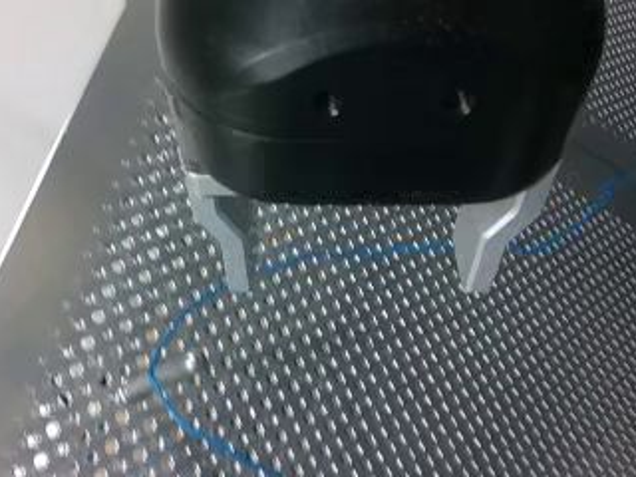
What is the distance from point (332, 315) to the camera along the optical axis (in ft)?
1.718

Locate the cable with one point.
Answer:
(350,255)

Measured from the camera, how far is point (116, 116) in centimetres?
48.4

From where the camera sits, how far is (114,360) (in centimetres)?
42.8

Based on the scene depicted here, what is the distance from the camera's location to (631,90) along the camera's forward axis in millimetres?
853

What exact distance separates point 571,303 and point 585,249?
3.02 inches

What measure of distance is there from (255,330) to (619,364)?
0.438m

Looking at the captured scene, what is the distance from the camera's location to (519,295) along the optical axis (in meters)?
0.637

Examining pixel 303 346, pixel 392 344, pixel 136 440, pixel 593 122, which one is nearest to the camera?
pixel 136 440

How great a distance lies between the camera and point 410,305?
1.857ft

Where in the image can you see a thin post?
(165, 366)

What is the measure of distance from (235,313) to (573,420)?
378 millimetres

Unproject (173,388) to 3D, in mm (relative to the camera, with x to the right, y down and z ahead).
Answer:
(-106, 111, 441)

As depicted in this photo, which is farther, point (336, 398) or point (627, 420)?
point (627, 420)

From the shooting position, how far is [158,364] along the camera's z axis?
0.441 metres

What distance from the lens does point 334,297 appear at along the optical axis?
0.529 m

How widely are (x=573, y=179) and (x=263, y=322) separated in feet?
1.476

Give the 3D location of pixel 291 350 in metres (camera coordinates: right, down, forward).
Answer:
(-0.022, 0.093, 0.496)

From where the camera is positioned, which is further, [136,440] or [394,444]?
[394,444]
